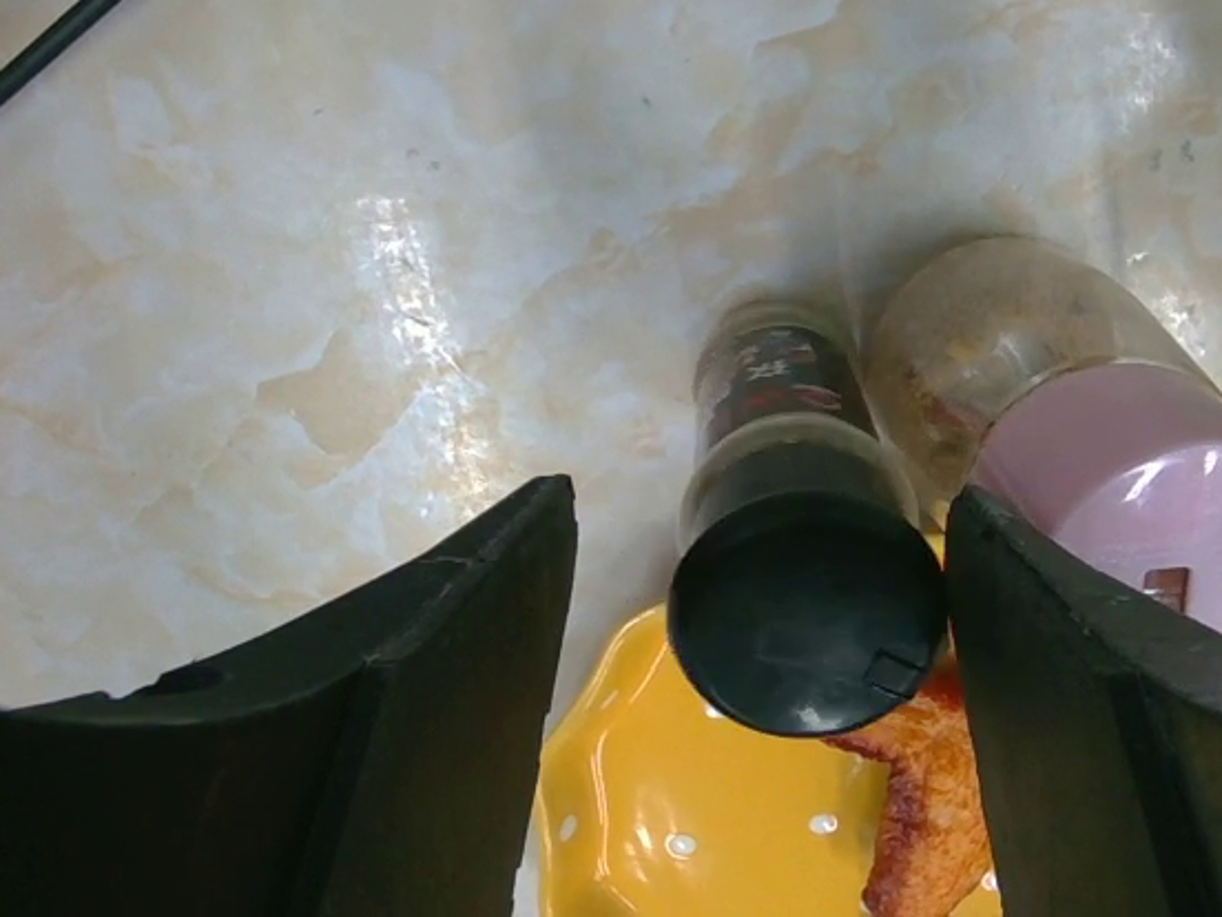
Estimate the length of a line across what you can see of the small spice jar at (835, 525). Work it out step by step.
Actual size ≈ 3.5 cm
Edges: (682, 506), (921, 536)
Size in the image = sqrt((921 - 682)^2 + (536 - 506)^2) = 241 px
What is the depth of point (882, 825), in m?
0.241
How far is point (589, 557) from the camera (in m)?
0.252
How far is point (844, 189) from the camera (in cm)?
22.1
